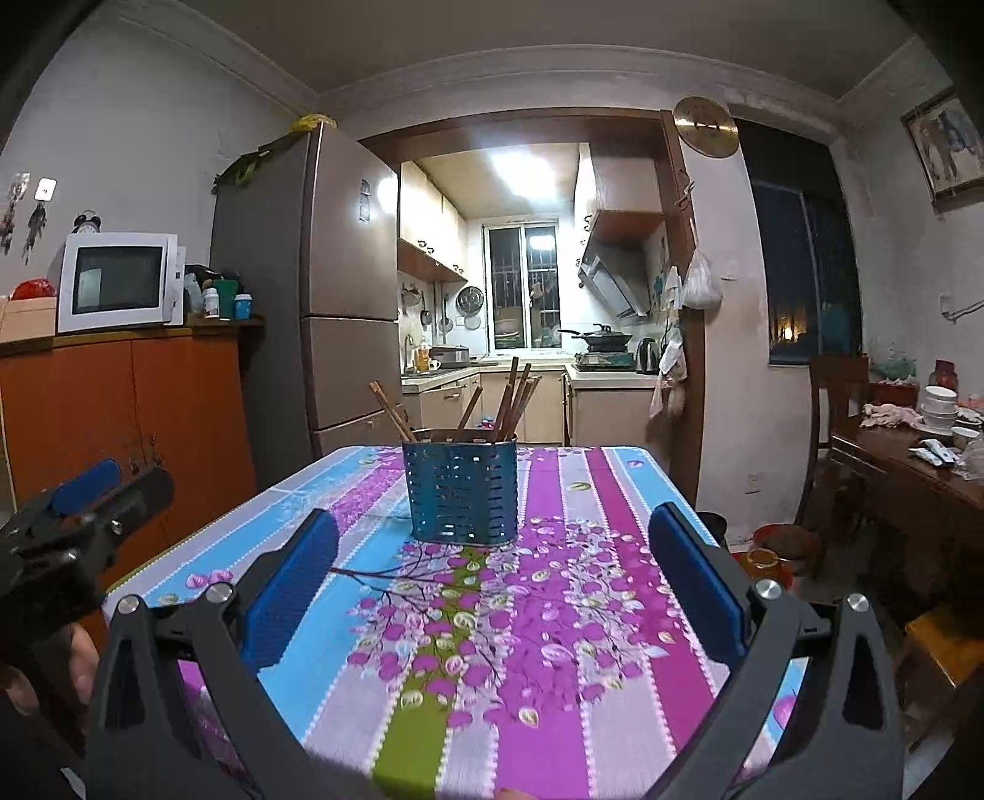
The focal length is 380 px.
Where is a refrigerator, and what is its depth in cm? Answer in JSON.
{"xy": [309, 234], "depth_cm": 96.6}
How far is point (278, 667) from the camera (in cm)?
23.4
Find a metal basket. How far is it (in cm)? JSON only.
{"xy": [459, 484], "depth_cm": 45.4}
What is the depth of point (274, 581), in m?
0.074
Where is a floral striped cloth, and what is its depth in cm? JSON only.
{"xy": [545, 665], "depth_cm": 25.9}
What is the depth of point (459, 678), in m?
0.249
